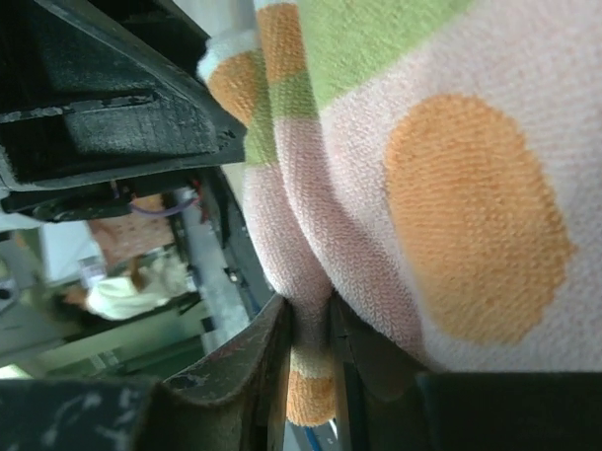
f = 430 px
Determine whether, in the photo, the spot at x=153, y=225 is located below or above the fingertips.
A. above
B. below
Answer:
A
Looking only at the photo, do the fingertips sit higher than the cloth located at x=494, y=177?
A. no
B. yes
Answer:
A
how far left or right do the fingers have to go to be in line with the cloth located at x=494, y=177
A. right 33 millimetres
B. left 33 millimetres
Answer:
A
